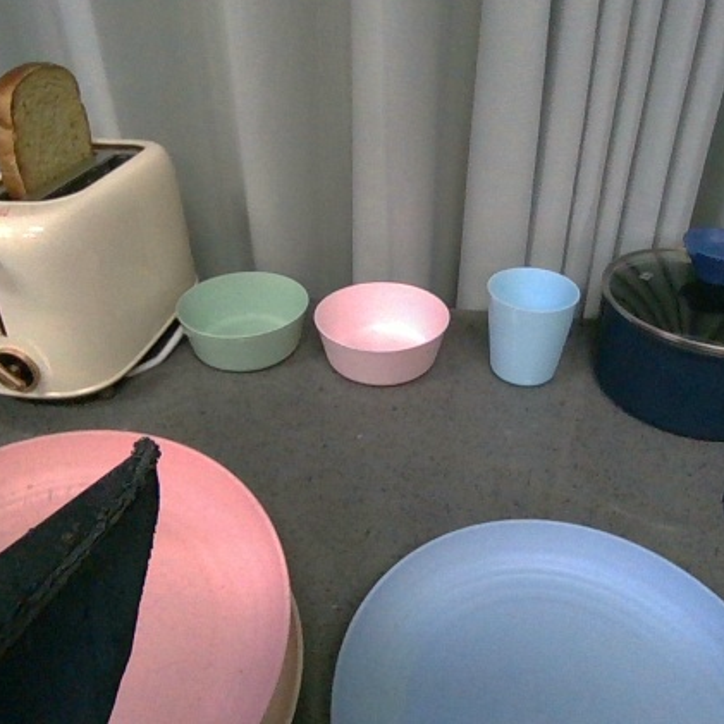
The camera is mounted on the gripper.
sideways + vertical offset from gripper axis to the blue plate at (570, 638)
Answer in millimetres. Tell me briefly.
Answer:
Go 95 mm right and 269 mm down.
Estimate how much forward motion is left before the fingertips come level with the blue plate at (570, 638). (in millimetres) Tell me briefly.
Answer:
Around 160 mm forward.
